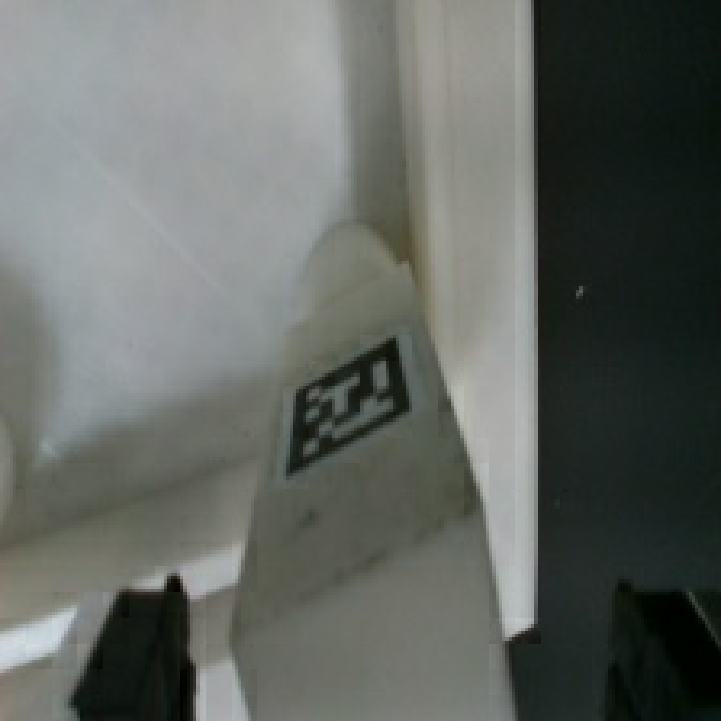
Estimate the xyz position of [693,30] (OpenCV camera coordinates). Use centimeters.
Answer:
(9.8, -5.5, 15.2)

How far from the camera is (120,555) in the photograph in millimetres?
149

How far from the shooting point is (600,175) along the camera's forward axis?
0.157 metres

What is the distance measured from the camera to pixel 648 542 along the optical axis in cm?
19.2

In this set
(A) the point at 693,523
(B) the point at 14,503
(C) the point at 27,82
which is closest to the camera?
(C) the point at 27,82

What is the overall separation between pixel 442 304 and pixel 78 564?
11.3cm

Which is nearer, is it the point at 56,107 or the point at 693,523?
the point at 56,107

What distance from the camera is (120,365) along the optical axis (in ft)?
0.474

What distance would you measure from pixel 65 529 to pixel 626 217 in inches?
7.09

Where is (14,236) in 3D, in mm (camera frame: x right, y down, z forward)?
(-92, -17, 133)

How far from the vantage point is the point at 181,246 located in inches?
5.52

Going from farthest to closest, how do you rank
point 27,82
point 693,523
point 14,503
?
1. point 693,523
2. point 14,503
3. point 27,82

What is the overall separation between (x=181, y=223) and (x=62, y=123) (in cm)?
3.1

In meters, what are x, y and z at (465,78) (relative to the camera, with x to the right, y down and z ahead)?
(0.022, -0.035, 0.115)

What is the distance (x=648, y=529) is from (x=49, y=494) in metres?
0.203

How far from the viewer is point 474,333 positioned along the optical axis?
0.128m

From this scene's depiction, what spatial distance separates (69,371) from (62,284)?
0.014 meters

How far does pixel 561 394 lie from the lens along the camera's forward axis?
0.172m

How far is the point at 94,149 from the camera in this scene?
132mm

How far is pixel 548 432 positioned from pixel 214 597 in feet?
0.370

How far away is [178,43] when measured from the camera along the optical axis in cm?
12.9

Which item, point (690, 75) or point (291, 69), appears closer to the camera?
point (291, 69)

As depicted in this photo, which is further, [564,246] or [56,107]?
[564,246]
